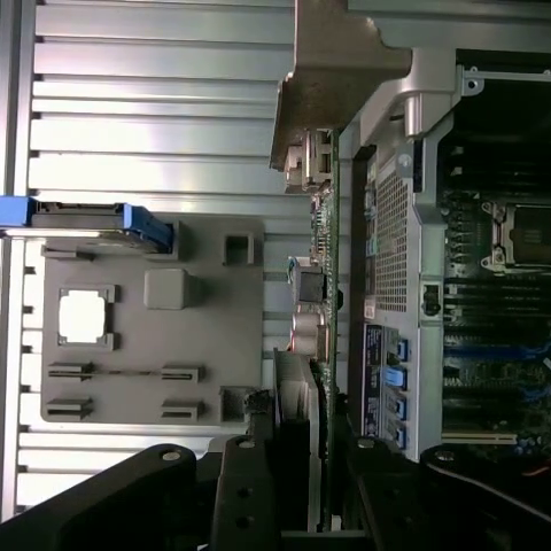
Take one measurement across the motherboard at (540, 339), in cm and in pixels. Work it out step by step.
Actual size ~ 30.5 cm
Endpoints: (540, 145), (540, 452)
Apparent size = 452 - 145 = 307 px
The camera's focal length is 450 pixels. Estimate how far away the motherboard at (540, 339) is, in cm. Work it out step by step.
Distance from the camera = focal length * actual size / apparent size = 450 * 30.5 / 307 = 44.7 cm
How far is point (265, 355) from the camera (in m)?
0.458
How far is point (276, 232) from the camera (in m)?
0.461
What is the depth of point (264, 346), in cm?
45.8
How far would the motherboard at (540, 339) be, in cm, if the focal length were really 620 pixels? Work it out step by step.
Distance from the camera = focal length * actual size / apparent size = 620 * 30.5 / 307 = 61.6 cm
